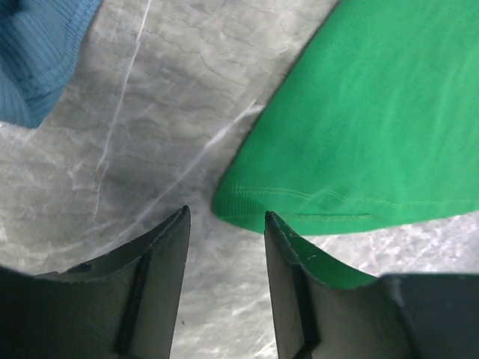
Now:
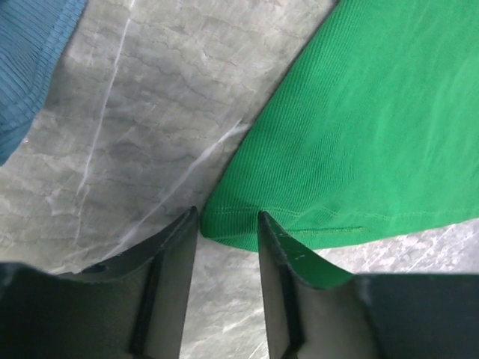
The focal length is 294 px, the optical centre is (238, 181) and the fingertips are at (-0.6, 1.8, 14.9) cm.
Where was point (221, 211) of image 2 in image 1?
[235, 190]
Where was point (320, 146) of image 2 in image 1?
[332, 130]
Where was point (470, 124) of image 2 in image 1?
[477, 113]
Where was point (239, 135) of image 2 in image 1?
[254, 116]
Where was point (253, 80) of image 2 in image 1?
[268, 61]
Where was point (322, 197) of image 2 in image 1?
[332, 180]
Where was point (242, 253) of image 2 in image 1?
[253, 236]
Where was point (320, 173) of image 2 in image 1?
[331, 157]
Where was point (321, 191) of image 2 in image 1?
[331, 174]
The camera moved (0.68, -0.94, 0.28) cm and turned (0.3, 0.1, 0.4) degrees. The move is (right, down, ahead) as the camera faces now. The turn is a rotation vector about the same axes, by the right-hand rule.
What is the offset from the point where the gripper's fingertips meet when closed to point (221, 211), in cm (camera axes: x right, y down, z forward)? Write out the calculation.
Same point in image 1: (235, 190)
Lens distortion: small
Corrected for the turn = (235, 190) rotated by (-0.3, -0.1, -0.4) degrees = (235, 192)
Disparity in y = 192 − 211 = -19 px
Pixels from centre = 192 − 181 = 11 px
Depth = (focal length × move down − pixels from centre × move ahead) / disparity = (294 × (-0.94) − 11 × 0.28) / (-19) = (-276.36 − 3.08) / (-19) = -279.44 / (-19) = 14.7 cm
Right of the camera = (x − centre x) × depth / focal length = (221 − 238) × 14.7 / 294 = -0.8 cm
Down from the camera = (y − centre y) × depth / focal length = (211 − 181) × 14.7 / 294 = 1.5 cm
Offset = (right, down, depth) − fingertips = (-0.8, 1.5, 14.7) − (-0.6, 1.8, 14.9) = (-0.2, -0.3, -0.2) cm
Would the fingertips close on that exact spot? yes
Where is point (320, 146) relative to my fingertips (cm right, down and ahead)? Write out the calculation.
Same point in image 1: (332, 130)
Lens distortion: small
Corrected for the turn = (332, 130) rotated by (-0.3, -0.1, -0.4) degrees = (331, 131)
Disparity in y = 131 − 146 = -15 px
Pixels from centre = 131 − 181 = -50 px
Depth = (focal length × move down − pixels from centre × move ahead) / disparity = (294 × (-0.94) − (-50) × 0.28) / (-15) = (-276.36 − (-14)) / (-15) = -262.36 / (-15) = 17.5 cm
Right of the camera = (x − centre x) × depth / focal length = (320 − 238) × 17.5 / 294 = 4.9 cm
Down from the camera = (y − centre y) × depth / focal length = (146 − 181) × 17.5 / 294 = -2.1 cm
Offset = (right, down, depth) − fingertips = (4.9, -2.1, 17.5) − (-0.6, 1.8, 14.9) = (5.5, -3.9, 2.6) cm
Would the fingertips close on that exact spot? no
